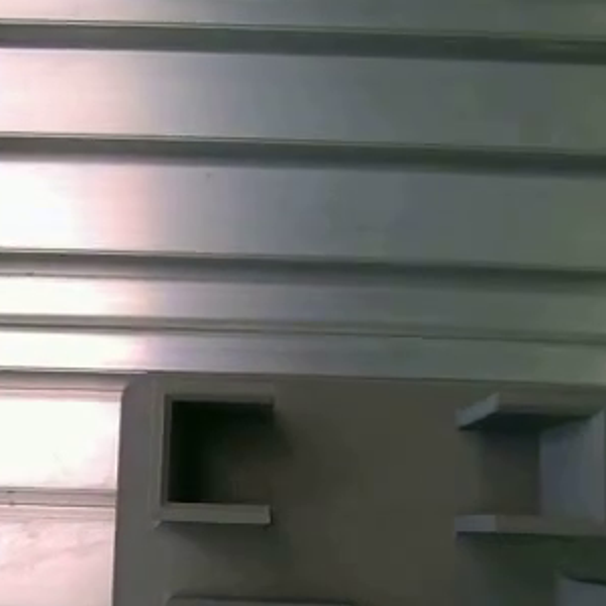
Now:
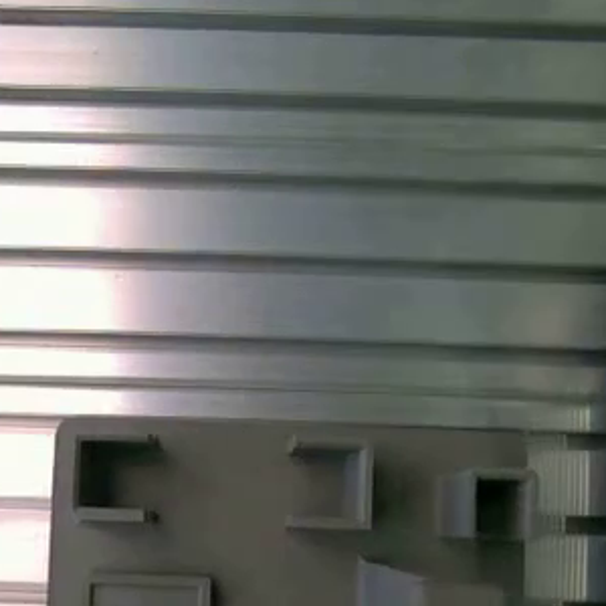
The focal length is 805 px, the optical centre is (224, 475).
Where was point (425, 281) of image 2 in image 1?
out of view
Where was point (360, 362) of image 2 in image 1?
[552, 299]
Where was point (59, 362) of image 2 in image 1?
[125, 298]
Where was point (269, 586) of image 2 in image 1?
out of view
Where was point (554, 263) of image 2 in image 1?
out of view
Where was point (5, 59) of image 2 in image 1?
out of view
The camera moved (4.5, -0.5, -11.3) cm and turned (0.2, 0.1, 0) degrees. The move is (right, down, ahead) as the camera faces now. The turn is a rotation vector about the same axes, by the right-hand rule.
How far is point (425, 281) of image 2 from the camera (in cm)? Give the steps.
Match in image 1: out of view, so can't triangulate
Depth by eye ≈ 38.2 cm
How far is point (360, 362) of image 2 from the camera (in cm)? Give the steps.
Match in image 1: (552, 299)
Lens distortion: small
With the camera's turn undone = (552, 299) rotated by (-0.2, -0.1, 0) degrees = (550, 302)
Parallax in x = 550 - 360 = 190 px
Pixels from centre = 550 - 224 = 326 px
Depth = (focal length · move right - pixels from centre · move ahead) / parallax = (805 · 4.5 - 326 · (-11.3)) / 190 = (3622.5 - (-3683.8)) / 190 = 7306.3 / 190 = 38.5 cm
